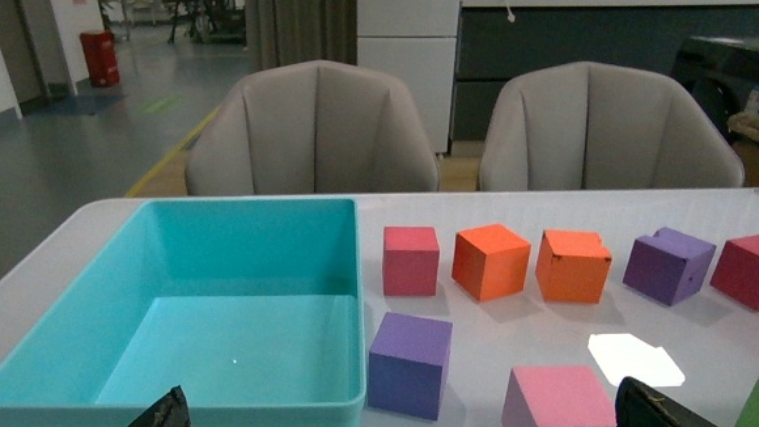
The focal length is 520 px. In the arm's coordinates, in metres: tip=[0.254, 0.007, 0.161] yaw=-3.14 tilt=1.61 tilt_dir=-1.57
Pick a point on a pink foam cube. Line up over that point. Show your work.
Pink foam cube: at (559, 423)
Where the gripper would land: below the picture
Error right in the picture ≈ 0.141 m
Error up in the picture ≈ 0.175 m
Picture right, in the arm's axes = (cos(yaw), sin(yaw)) = (cos(-3.14), sin(-3.14)) = (-1.000, -0.002)
Picture up, in the arm's axes = (-sin(yaw), cos(yaw)) = (0.002, -1.000)
Move = error right × picture right + error up × picture up = 0.141 × (-1.000, -0.002) + 0.175 × (0.002, -1.000) = (-0.141, -0.175) m
New position = tip + move = (0.254, 0.007) + (-0.141, -0.175) = (0.113, -0.168) m
Length of the move = √((-0.141)² + (-0.175)²) = 0.225 m
Lined up before moving (within 0.02 m)? 0.225 ≥ 0.02, so no
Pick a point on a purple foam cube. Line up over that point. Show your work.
Purple foam cube: at (410, 362)
Where the gripper would land: below the picture
Error right in the picture ≈ 0.051 m
Error up in the picture ≈ 0.239 m
Picture right, in the arm's axes = (cos(yaw), sin(yaw)) = (cos(-3.14), sin(-3.14)) = (-1.000, -0.002)
Picture up, in the arm's axes = (-sin(yaw), cos(yaw)) = (0.002, -1.000)
Move = error right × picture right + error up × picture up = 0.051 × (-1.000, -0.002) + 0.239 × (0.002, -1.000) = (-0.051, -0.239) m
New position = tip + move = (0.254, 0.007) + (-0.051, -0.239) = (0.203, -0.232) m
Length of the move = √((-0.051)² + (-0.239)²) = 0.244 m
Lined up before moving (within 0.02 m)? 0.244 ≥ 0.02, so no
